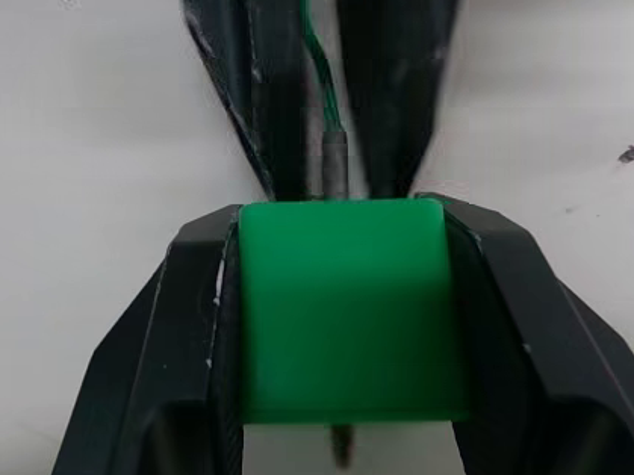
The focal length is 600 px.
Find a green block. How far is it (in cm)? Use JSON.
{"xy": [351, 339], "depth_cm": 7.2}
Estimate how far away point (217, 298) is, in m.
0.066
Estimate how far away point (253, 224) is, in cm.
8.0
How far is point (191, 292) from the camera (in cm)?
6.7
